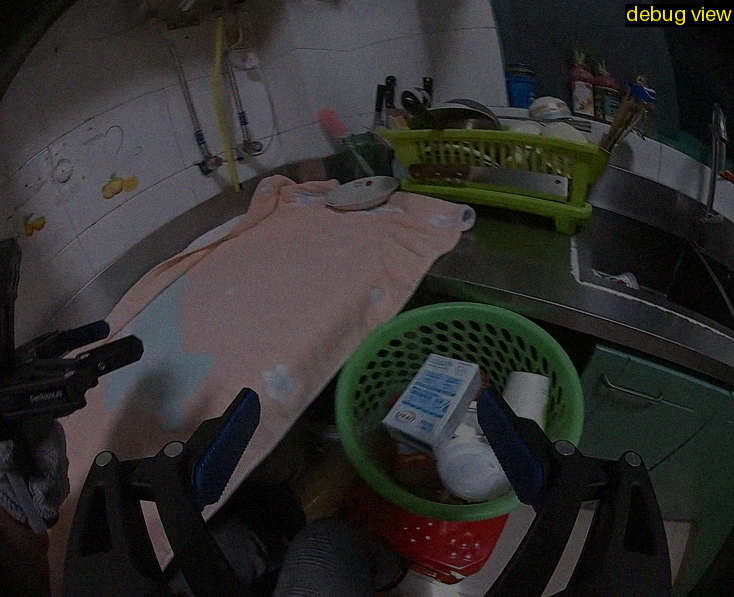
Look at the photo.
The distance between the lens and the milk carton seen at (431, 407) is 27.8 cm.
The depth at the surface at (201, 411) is 25.5 cm.
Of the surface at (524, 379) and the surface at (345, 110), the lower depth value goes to the surface at (524, 379).
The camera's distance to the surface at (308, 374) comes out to 31.0 cm.
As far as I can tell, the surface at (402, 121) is 68.6 cm from the camera.
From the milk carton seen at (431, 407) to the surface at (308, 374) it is 14.0 cm.
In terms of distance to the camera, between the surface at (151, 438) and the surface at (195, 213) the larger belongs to the surface at (195, 213).
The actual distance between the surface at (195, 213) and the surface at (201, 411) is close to 55.8 cm.
